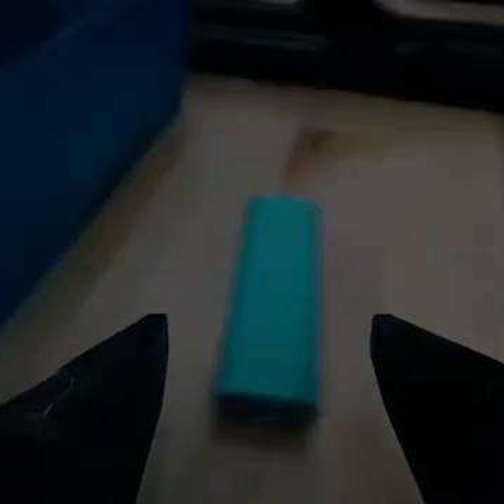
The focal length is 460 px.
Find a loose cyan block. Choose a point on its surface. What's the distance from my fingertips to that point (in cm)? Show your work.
Where the fingertips would meet: pixel (273, 331), depth ≈ 10.9 cm
Loose cyan block: pixel (270, 307), depth ≈ 12.6 cm
Ahead = object depth - fingertip depth = 12.6 - 10.9 = 1.7 cm
Right of the fingertips ≈ 0.1 cm
Down from the fingertips ≈ -0.4 cm
Straight-line distance = √(ahead² + right² + down²) = √(1.7² + 0.1² + (-0.4)²) = 1.7 cm
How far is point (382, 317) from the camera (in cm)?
10.3
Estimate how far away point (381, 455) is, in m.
0.112
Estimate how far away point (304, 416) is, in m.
0.112
